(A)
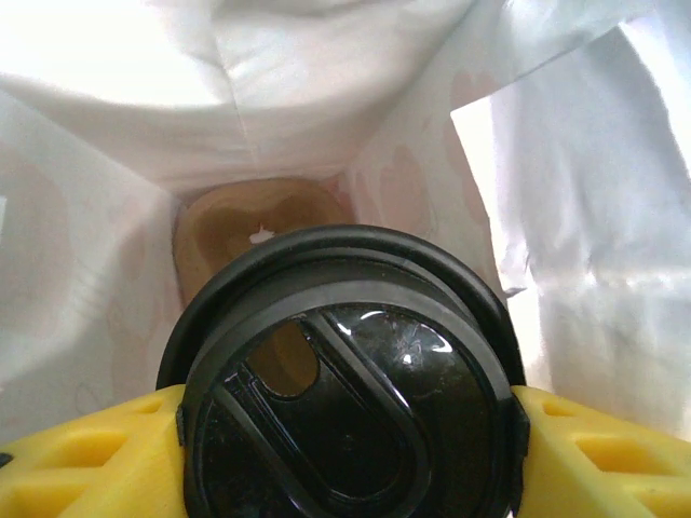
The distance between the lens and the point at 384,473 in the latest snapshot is 0.085 metres.
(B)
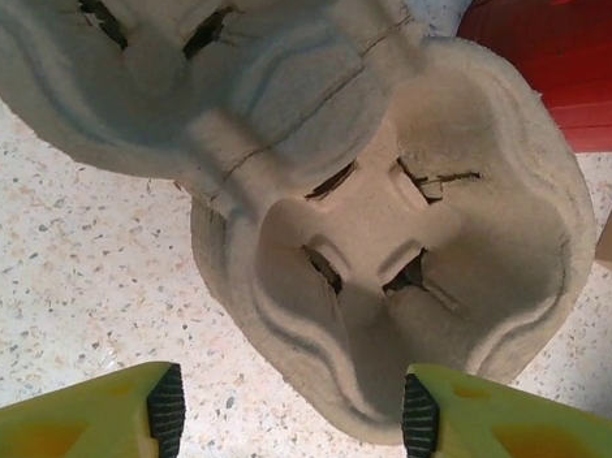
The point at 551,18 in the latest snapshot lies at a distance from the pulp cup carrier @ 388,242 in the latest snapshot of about 0.102 metres.
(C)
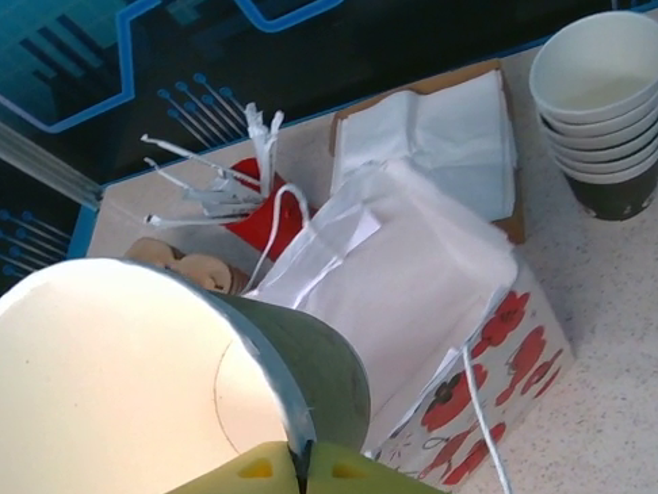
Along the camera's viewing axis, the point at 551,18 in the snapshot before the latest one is 0.186 metres out.
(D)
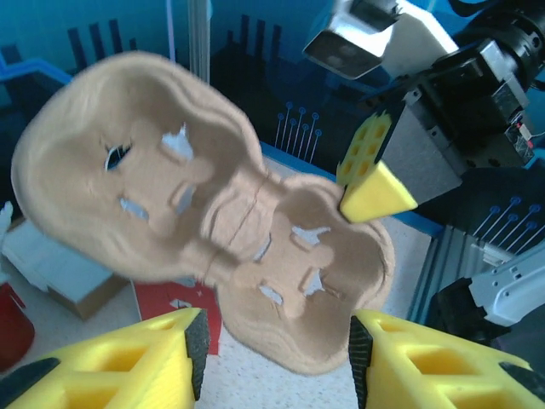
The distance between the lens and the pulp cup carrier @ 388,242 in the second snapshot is 0.191 metres.
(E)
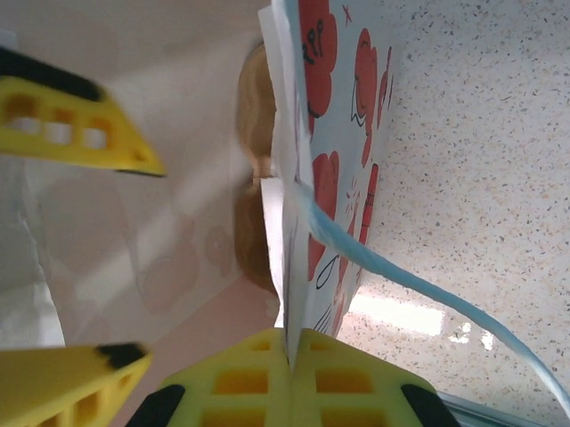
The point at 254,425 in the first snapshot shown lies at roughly 0.080 metres from the camera.
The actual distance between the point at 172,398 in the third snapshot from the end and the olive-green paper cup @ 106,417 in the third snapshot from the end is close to 0.025 metres.
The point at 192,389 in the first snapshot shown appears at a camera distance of 0.077 metres.
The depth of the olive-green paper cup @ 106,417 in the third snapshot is 0.142 metres.
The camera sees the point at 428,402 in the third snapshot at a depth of 0.295 metres.
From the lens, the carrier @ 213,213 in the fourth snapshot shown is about 0.174 metres away.
